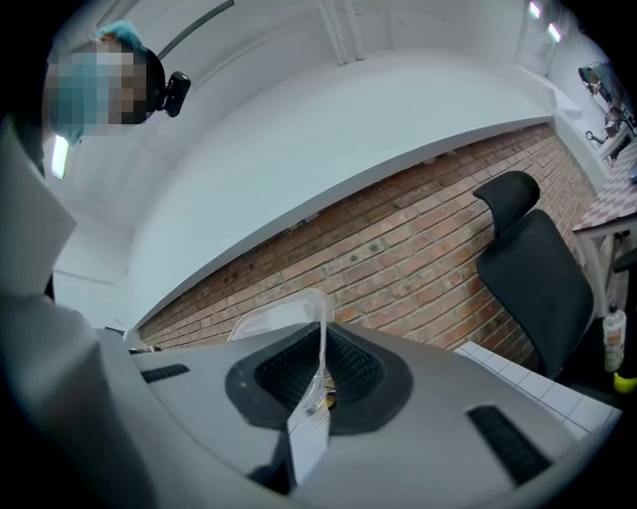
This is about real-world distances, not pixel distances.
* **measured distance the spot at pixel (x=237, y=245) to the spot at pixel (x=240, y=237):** 41 millimetres
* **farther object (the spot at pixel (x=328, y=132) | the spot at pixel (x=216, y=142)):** the spot at pixel (x=216, y=142)
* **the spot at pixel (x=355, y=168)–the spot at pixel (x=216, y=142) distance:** 1263 millimetres
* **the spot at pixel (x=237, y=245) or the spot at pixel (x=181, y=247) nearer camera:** the spot at pixel (x=237, y=245)
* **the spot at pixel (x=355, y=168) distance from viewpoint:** 487 millimetres
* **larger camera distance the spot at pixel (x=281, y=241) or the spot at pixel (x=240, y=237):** the spot at pixel (x=281, y=241)
